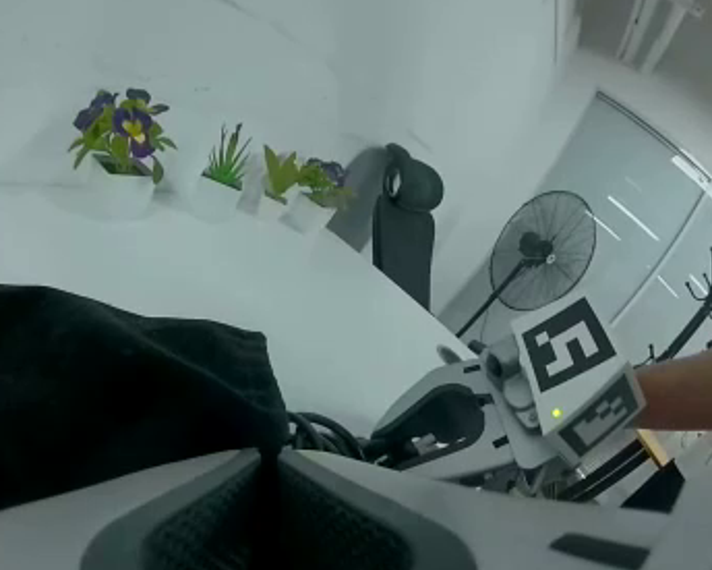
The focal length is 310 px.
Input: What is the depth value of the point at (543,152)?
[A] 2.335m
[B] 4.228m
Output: [A] 2.335m
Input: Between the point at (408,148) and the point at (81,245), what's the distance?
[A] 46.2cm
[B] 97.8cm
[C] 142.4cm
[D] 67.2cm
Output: [B] 97.8cm
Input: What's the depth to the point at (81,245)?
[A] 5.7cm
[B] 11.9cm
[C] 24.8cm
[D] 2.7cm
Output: [C] 24.8cm
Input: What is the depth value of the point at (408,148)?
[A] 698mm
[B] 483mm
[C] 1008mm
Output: [C] 1008mm
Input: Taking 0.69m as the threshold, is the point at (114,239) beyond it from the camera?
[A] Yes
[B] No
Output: [B] No
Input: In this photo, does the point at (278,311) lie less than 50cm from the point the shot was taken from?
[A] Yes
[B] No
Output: [A] Yes
